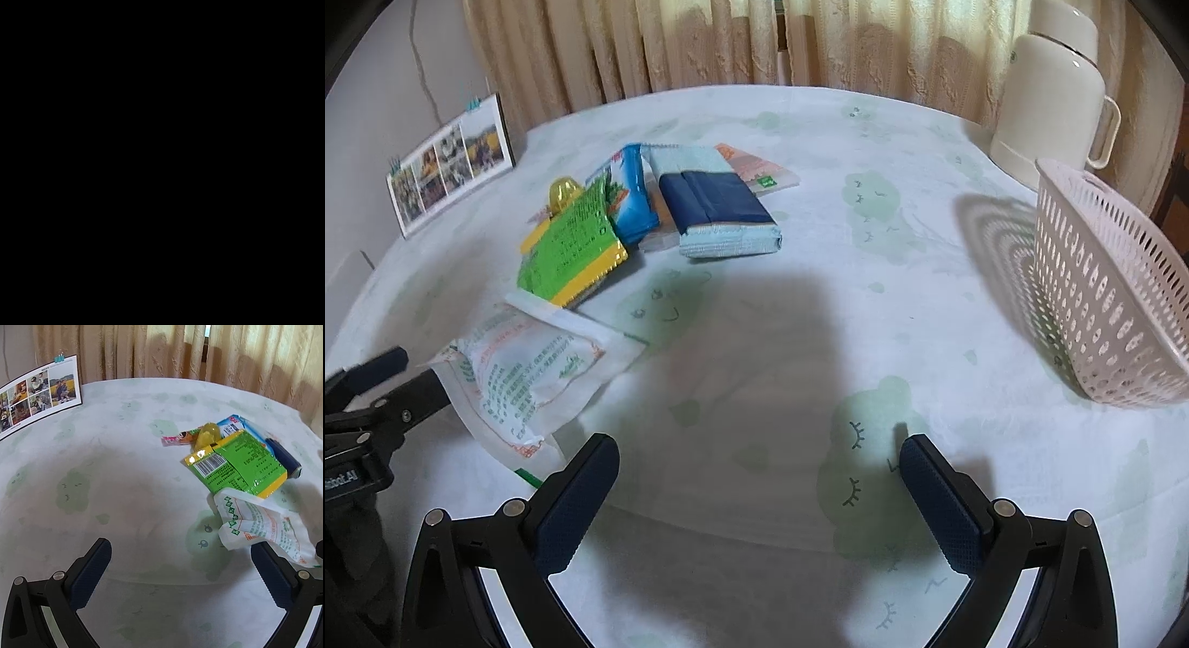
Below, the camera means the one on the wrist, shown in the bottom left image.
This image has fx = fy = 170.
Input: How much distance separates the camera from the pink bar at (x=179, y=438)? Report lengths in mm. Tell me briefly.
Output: Somewhere near 219 mm.
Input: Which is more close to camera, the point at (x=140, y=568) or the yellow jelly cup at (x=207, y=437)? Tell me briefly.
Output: Pretty sure it's the point at (x=140, y=568).
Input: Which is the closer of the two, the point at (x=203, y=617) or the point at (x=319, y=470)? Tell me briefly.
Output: The point at (x=203, y=617), by the look of it.
